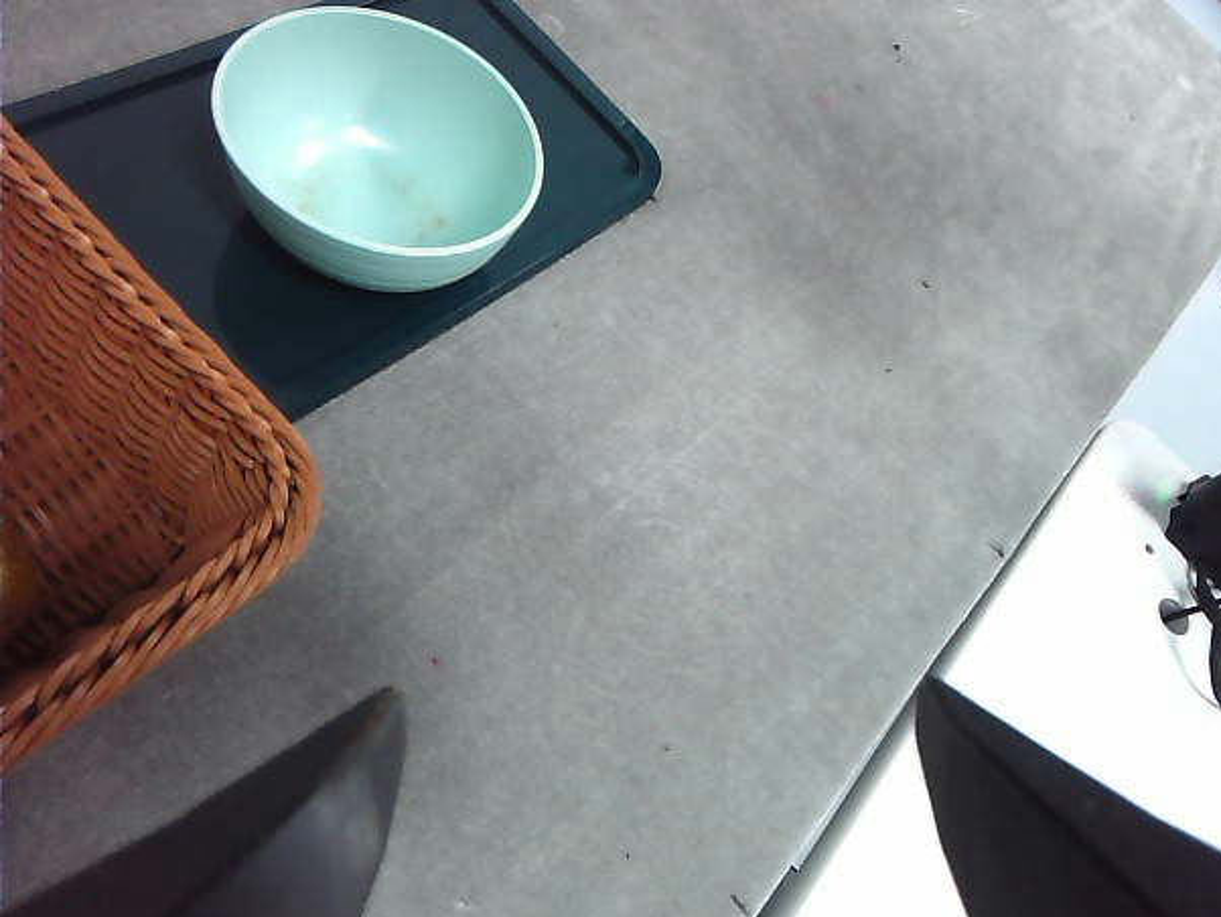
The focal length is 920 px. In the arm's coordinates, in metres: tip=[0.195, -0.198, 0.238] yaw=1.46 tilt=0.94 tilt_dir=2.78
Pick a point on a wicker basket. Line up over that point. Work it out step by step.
Wicker basket: pixel (159, 491)
Going straight down, the gripper lands at: (455, 908)
Gap right in the image ≈ -0.114 m
Gap up in the image ≈ 0.120 m
Image right, in the arm's axes = (cos(yaw), sin(yaw)) = (cos(1.46), sin(1.46)) = (0.111, 0.994)
Image up, in the arm's axes = (-sin(yaw), cos(yaw)) = (-0.994, 0.111)
Move = gap right × image right + gap up × image up = -0.114 × (0.111, 0.994) + 0.120 × (-0.994, 0.111) = (-0.132, -0.100) m
Target = tip + move = (0.195, -0.198) + (-0.132, -0.100) = (0.063, -0.298) m
Distance to move = √((-0.132)² + (-0.100)²) = 0.166 m
Already lined up (within 0.02 m)? 0.166 ≥ 0.02, so no
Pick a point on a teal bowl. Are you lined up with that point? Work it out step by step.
Teal bowl: pixel (386, 157)
Going straight down, the gripper lands at: (455, 908)
Gap right in the image ≈ -0.068 m
Gap up in the image ≈ 0.299 m
Image right, in the arm's axes = (cos(yaw), sin(yaw)) = (cos(1.46), sin(1.46)) = (0.111, 0.994)
Image up, in the arm's axes = (-sin(yaw), cos(yaw)) = (-0.994, 0.111)
Move = gap right × image right + gap up × image up = -0.068 × (0.111, 0.994) + 0.299 × (-0.994, 0.111) = (-0.305, -0.034) m
Target = tip + move = (0.195, -0.198) + (-0.305, -0.034) = (-0.110, -0.232) m
Distance to move = √((-0.305)² + (-0.034)²) = 0.307 m
Lined up (within 0.02 m)? 0.307 ≥ 0.02, so no
